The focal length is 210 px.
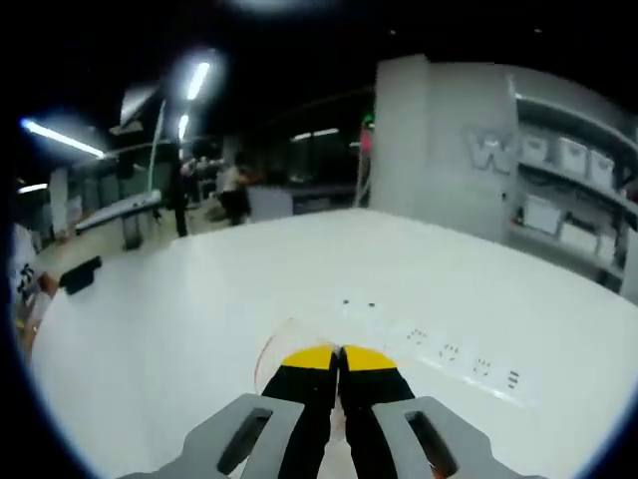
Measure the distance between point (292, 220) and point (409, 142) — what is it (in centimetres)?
199.4

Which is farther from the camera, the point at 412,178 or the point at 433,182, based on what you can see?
the point at 412,178

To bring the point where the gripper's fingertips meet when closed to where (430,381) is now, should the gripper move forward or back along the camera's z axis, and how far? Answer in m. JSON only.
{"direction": "forward", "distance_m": 0.025}

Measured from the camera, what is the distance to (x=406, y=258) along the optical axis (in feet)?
1.427

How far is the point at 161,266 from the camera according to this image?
0.327 meters

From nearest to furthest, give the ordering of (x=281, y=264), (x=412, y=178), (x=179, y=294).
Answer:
(x=179, y=294), (x=281, y=264), (x=412, y=178)

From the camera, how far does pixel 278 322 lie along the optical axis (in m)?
0.232

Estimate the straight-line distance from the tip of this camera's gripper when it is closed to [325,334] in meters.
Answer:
0.101

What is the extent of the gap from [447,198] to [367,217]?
1.245 m

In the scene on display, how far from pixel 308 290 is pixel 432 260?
285 mm

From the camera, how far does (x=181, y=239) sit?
483mm

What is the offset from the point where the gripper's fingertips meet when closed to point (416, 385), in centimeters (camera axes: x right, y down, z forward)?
(6.5, 6.7, 2.3)

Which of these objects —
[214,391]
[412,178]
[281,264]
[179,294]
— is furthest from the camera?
[412,178]

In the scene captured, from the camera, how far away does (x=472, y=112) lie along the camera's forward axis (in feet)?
5.204

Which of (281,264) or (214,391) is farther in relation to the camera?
(281,264)

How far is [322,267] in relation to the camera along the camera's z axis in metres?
0.377

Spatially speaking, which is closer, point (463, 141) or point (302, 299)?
point (302, 299)

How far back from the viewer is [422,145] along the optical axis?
1968 mm

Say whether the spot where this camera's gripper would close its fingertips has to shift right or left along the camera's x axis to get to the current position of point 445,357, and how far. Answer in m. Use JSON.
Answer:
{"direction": "right", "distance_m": 0.109}

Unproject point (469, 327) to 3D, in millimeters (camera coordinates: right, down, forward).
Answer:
(179, 103, 220)

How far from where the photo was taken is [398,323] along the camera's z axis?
23.7cm

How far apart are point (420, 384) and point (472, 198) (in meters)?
1.804

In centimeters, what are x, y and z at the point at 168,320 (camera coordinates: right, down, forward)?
(-20.4, 9.1, 20.0)

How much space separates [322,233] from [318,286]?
287 mm

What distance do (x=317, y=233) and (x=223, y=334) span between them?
0.415 metres

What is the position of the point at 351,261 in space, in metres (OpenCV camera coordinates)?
(0.040, 0.026, 0.409)

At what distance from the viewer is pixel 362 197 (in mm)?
2542
